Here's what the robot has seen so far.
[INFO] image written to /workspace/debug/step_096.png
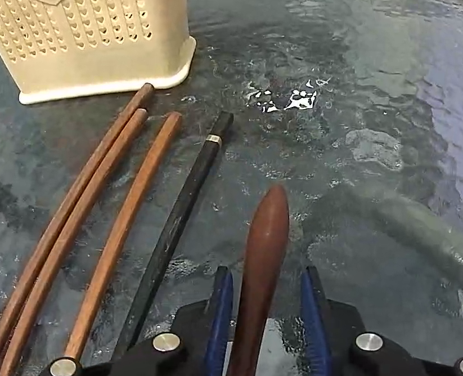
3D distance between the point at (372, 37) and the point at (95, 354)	277 mm
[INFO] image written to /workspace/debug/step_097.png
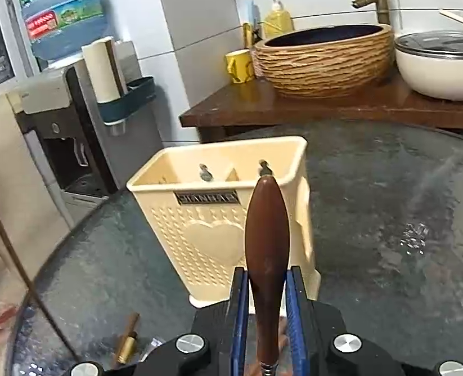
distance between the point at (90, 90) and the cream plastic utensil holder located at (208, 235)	779 mm
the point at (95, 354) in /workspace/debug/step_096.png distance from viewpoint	120 mm
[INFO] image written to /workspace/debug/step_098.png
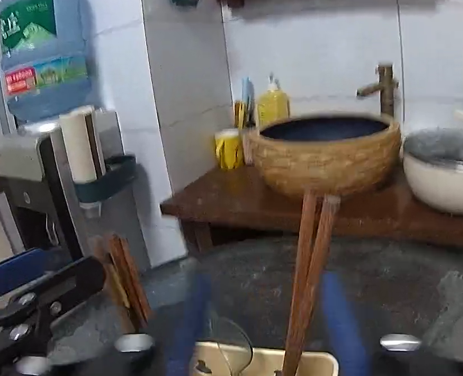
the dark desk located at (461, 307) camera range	382 mm
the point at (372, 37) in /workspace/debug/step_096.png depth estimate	241 mm
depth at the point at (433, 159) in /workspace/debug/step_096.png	164 mm
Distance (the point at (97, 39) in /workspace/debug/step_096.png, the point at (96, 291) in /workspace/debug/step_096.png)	141 mm
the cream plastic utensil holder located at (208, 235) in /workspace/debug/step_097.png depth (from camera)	283 mm
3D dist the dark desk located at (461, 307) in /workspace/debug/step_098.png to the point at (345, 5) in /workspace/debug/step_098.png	899 mm
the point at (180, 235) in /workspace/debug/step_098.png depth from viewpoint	1019 mm
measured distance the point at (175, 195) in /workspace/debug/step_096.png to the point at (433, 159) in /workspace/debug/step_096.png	137 mm
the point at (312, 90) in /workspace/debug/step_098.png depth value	1067 mm
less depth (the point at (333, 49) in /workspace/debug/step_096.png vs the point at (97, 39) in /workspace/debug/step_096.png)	the point at (97, 39) in /workspace/debug/step_096.png
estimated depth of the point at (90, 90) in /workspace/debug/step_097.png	889 mm
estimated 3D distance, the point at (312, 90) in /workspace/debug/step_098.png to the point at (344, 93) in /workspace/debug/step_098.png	106 mm
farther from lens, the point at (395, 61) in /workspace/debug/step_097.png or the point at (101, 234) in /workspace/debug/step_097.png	the point at (395, 61) in /workspace/debug/step_097.png
